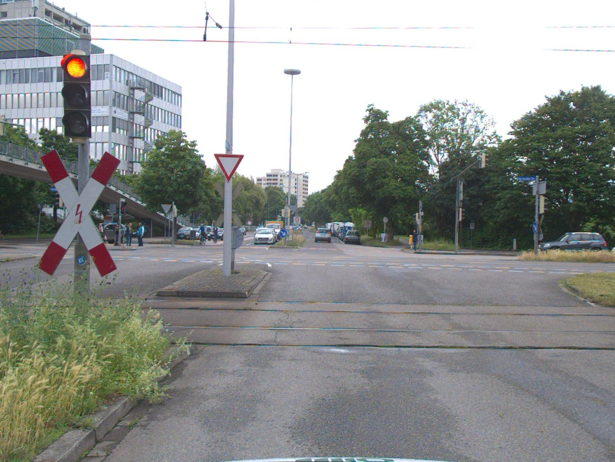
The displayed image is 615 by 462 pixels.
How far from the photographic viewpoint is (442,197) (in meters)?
61.1

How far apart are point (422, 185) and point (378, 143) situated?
6490mm

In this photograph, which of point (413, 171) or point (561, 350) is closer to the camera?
point (561, 350)

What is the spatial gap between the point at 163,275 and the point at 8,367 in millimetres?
12930

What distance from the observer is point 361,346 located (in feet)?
26.6

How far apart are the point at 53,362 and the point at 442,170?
198 ft

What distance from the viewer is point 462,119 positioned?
67.1 m

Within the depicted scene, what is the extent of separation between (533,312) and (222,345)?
672 cm

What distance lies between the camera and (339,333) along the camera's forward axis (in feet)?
29.9

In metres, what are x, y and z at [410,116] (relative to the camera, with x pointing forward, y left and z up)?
(67.58, -11.27, 11.86)

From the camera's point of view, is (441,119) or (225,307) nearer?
(225,307)

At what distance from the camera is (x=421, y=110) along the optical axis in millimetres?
70459

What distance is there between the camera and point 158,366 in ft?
19.2

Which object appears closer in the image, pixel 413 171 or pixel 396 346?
pixel 396 346

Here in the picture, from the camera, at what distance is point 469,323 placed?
34.5 ft

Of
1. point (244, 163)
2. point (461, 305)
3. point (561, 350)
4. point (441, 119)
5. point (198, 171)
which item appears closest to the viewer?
point (561, 350)

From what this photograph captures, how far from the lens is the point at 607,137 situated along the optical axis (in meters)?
51.3

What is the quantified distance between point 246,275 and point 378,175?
48.6 metres

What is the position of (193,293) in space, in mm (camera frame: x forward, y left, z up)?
(13615, 2494, -1298)

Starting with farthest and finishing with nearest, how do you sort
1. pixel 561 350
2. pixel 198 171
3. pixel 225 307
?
pixel 198 171
pixel 225 307
pixel 561 350

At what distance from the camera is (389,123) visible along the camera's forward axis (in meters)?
69.4

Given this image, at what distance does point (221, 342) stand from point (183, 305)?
4.00 m

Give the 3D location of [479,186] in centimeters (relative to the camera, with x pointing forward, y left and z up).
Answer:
(6096, -1691, 413)
